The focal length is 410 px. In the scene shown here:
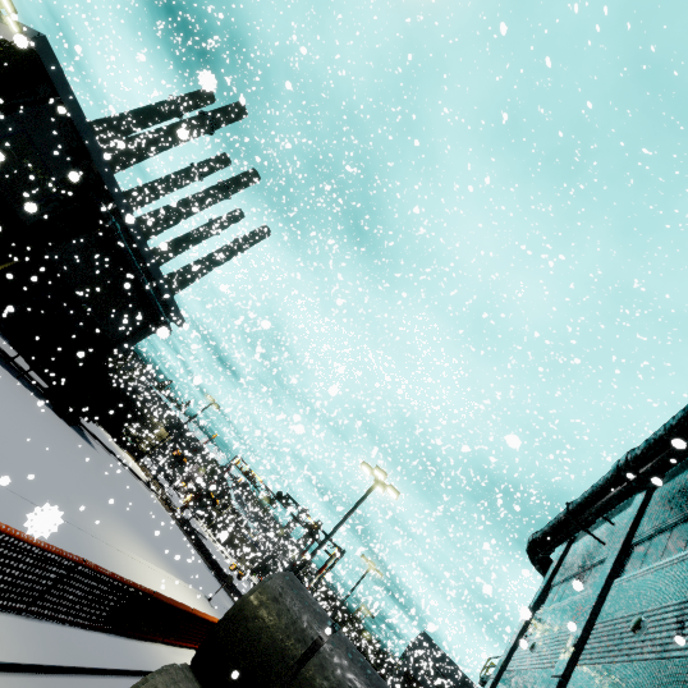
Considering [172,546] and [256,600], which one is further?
[172,546]

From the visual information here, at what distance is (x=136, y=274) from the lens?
3070 centimetres

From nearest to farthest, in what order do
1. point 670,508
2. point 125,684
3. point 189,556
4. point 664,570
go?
point 125,684, point 664,570, point 670,508, point 189,556

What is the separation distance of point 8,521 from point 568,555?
909 inches

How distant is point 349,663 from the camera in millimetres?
6269

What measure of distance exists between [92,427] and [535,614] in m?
33.4

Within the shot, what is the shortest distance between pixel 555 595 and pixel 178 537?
93.0ft

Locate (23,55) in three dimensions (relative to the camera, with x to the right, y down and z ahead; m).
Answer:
(-16.22, -14.70, 20.77)

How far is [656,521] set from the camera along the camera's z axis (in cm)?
1341

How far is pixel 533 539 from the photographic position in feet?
69.7

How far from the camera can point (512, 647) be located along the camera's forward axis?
19081 millimetres

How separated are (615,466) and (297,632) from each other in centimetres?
1282

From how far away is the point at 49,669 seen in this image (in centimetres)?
722

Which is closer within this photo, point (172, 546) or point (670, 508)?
point (670, 508)

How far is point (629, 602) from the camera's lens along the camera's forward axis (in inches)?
458

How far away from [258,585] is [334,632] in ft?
4.56

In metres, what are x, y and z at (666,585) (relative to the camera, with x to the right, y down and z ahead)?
(8.22, 6.09, 10.37)

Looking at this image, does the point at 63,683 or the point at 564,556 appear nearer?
the point at 63,683

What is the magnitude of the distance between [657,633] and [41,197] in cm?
3408

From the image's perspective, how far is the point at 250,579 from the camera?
77.7m

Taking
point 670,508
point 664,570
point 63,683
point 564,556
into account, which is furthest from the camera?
point 564,556

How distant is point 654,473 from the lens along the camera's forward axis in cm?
1273

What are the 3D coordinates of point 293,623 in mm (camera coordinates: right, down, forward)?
(-745, 4203, 6408)
